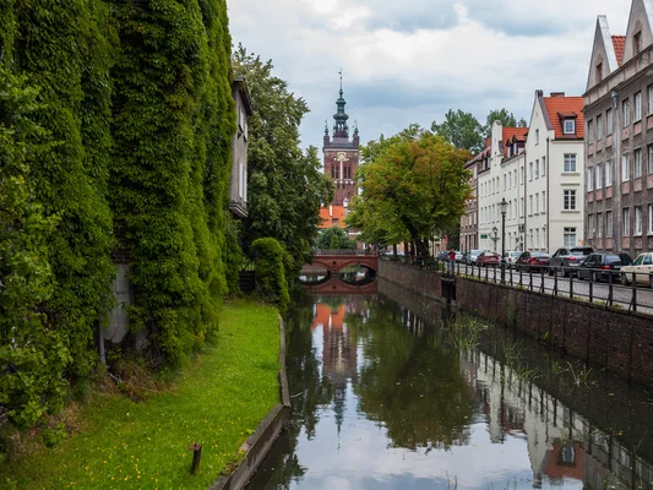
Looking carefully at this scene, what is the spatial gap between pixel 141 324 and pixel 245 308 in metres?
16.3

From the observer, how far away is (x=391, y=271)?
6983 centimetres

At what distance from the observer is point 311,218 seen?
45.1m

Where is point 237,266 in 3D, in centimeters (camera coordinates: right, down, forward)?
(-367, 88, 2952)

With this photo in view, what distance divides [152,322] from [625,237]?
105 ft

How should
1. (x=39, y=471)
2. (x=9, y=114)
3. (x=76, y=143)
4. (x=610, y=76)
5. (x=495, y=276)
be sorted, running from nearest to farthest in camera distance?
(x=9, y=114) < (x=39, y=471) < (x=76, y=143) < (x=495, y=276) < (x=610, y=76)

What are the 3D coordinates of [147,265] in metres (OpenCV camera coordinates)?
(-3.39, 0.38, 13.66)

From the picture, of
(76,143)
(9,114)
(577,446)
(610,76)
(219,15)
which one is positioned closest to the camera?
(9,114)

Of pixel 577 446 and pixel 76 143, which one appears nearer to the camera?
pixel 76 143

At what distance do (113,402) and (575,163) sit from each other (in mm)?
51610

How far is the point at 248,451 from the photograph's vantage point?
34.5 ft

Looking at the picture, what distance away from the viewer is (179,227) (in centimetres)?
1387

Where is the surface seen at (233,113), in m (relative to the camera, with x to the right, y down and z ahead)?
(-2.88, -4.08, 22.23)

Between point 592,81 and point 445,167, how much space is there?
10.6 meters

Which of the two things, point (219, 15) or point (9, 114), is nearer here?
point (9, 114)

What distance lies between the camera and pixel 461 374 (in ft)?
69.3

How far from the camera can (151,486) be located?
8554 mm

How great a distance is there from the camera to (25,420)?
6798 mm

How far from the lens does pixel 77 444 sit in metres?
9.80

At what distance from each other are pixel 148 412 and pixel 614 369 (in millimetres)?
12203

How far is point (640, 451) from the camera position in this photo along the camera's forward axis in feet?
41.7

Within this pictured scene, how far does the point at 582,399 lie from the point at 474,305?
19.7m

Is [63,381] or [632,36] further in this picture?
[632,36]
